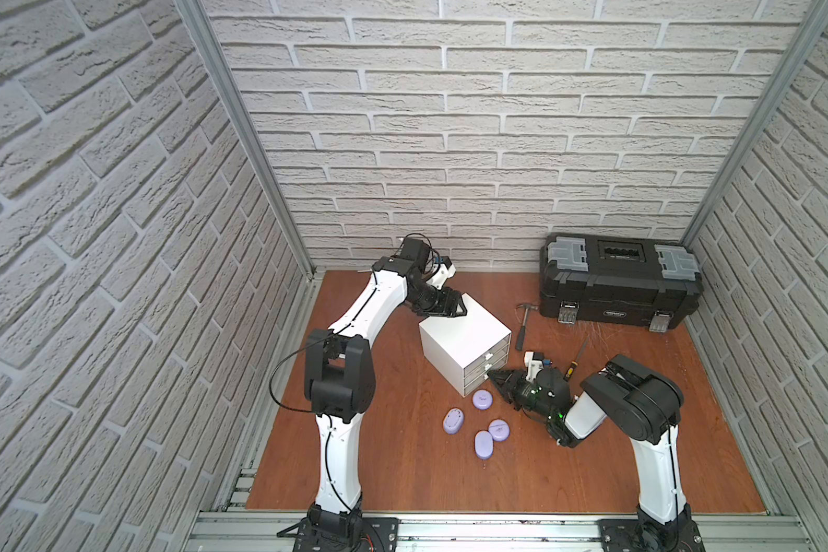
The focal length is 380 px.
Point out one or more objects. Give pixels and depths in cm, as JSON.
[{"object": "white drawer cabinet", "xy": [467, 349], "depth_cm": 87.1}, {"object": "black plastic toolbox", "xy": [652, 284], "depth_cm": 96.6}, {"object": "aluminium frame rail", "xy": [425, 538], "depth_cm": 76.6}, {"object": "steel claw hammer", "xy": [525, 307], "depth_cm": 112.0}]
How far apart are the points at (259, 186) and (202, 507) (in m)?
0.760
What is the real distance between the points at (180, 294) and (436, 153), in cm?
63.3
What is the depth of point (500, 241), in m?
1.177
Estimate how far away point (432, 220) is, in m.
1.121
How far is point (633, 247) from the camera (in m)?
1.045
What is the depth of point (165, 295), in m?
0.670
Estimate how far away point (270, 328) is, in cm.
104.6
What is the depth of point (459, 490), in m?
0.815
